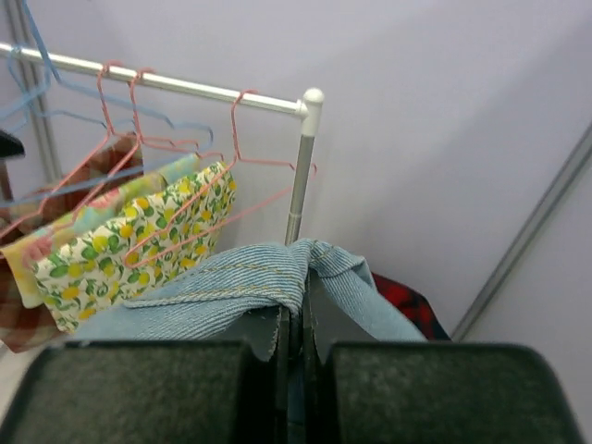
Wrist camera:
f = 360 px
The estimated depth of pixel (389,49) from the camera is 0.636 metres.
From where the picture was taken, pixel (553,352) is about 0.541 metres away.
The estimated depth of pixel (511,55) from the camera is 0.590 metres.
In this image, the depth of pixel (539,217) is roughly 0.690 metres.
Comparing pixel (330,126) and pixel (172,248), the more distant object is pixel (330,126).
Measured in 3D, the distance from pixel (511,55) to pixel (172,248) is 0.659 metres.
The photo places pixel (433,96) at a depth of 0.658 metres.
